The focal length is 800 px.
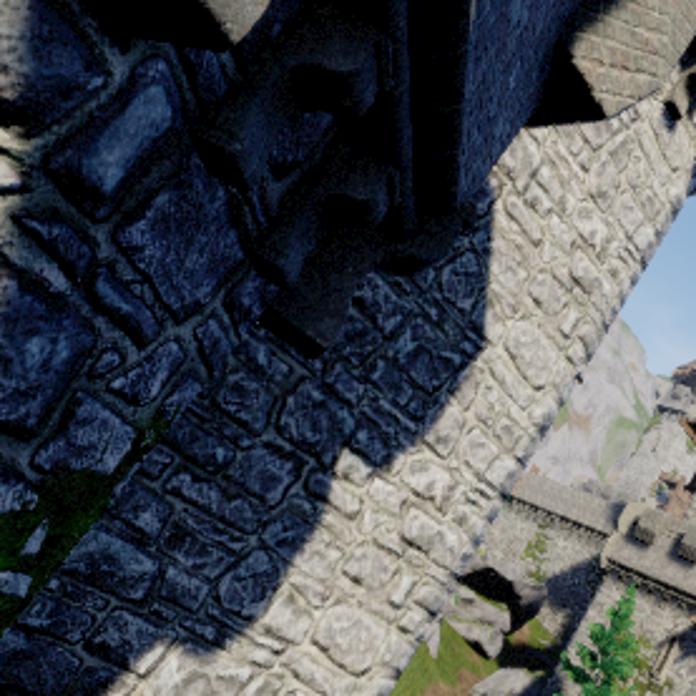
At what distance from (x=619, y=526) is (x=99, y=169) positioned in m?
44.8

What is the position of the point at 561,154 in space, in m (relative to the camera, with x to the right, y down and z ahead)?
(2.51, -2.25, 9.00)

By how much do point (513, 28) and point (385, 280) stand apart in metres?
3.85

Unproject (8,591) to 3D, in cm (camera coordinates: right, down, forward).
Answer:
(-156, 116, 431)

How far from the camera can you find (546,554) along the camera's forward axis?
63.4 metres

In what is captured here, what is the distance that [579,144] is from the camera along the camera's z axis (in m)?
9.12

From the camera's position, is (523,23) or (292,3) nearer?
(292,3)

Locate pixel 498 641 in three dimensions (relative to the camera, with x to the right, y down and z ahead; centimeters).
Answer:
(956, 1813, 4927)

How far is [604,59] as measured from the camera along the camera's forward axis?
18.0 ft

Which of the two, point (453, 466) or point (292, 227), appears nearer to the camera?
point (292, 227)

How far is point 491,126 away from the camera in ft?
16.7

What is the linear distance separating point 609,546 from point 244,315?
43.1 m

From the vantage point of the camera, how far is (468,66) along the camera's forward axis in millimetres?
4021

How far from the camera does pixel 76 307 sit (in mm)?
3407

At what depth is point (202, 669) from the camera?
300 inches

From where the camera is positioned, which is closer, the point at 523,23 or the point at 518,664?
the point at 523,23

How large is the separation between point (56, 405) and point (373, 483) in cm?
495

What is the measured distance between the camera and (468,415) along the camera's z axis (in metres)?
8.81

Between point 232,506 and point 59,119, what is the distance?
523cm

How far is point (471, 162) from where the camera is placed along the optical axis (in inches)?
202

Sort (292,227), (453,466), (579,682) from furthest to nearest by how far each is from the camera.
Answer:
1. (579,682)
2. (453,466)
3. (292,227)

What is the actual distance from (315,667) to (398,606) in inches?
40.3

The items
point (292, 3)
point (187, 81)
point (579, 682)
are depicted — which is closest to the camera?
point (187, 81)
